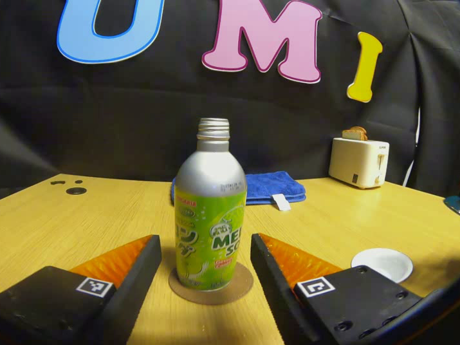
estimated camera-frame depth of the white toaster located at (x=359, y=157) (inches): 19.1
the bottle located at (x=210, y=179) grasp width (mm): 54
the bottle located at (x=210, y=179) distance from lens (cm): 13.8
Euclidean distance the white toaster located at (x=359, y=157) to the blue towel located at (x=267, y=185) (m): 0.311
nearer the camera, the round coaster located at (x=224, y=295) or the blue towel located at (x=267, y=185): round coaster
